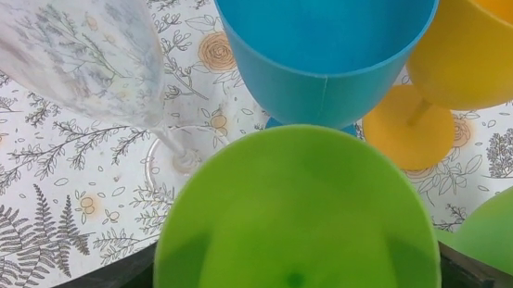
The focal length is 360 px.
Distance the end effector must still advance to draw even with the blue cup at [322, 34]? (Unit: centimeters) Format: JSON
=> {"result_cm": 11.3}
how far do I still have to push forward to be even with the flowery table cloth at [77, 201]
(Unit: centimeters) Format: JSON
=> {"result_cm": 8.6}
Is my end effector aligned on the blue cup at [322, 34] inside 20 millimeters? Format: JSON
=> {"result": false}
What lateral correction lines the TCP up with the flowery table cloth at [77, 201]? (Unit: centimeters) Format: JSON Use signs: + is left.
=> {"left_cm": 16.8}
